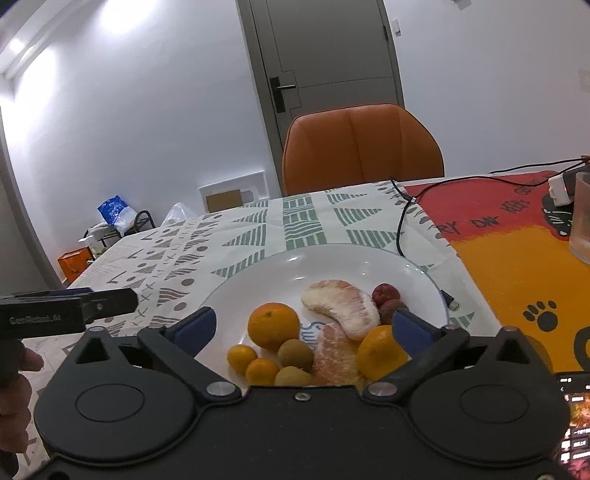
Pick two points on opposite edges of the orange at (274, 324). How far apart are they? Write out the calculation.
Physical span ~ 4.3 cm
Endpoints: (250, 339), (295, 312)
Span in the image = sqrt((295 - 250)**2 + (339 - 312)**2) = 52 px
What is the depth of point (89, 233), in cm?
166.3
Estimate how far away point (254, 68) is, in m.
1.410
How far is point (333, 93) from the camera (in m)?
1.490
